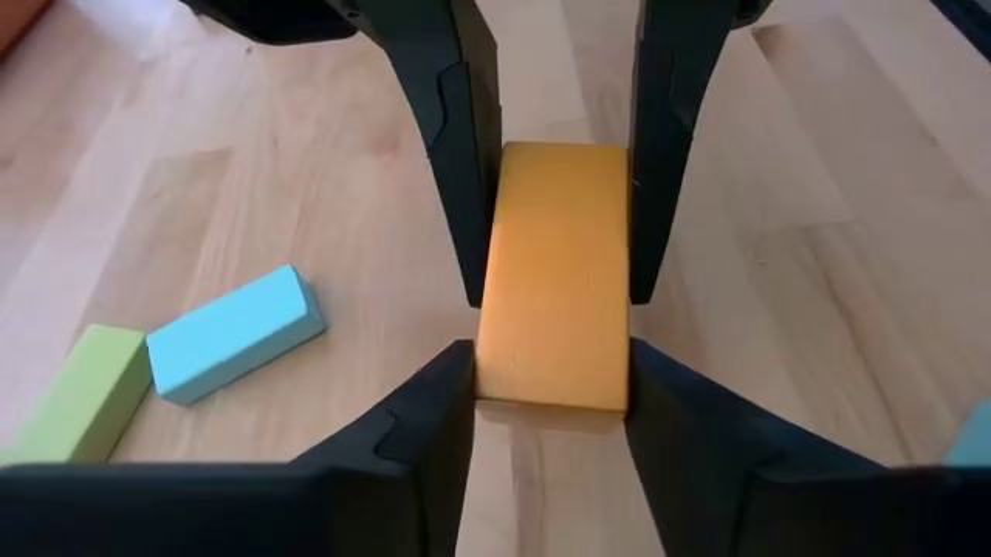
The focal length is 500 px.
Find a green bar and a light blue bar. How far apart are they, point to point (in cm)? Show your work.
Green bar: at (70, 404), depth ≈ 18.0 cm
Light blue bar: at (234, 334), depth ≈ 18.7 cm
Offset across the image ≈ 6.2 cm
Depth offset = 18.7 - 18.0 = 0.7 cm
Total distance = √(offset across the image² + depth offset²) = √(6.2² + 0.7²) = 6.2 cm
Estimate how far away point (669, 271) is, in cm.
19.4
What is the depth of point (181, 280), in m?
0.225
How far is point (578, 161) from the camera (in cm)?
11.1
